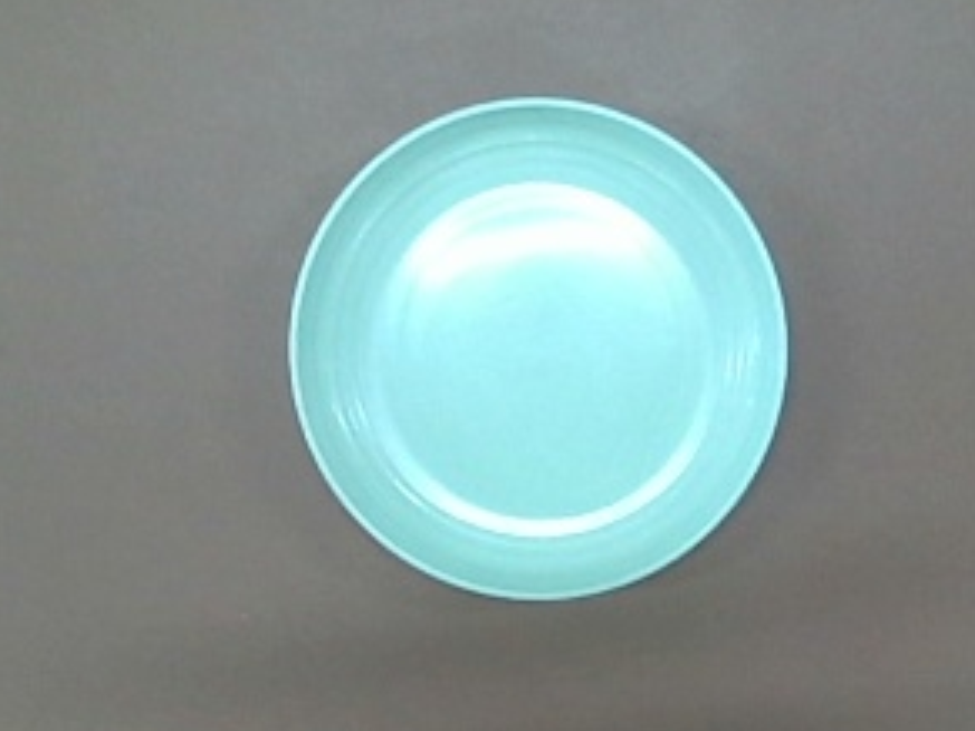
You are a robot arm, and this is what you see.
Give me the width of the green plate located at <541, 353>, please. Answer in cm. Just the number. -> 19.5
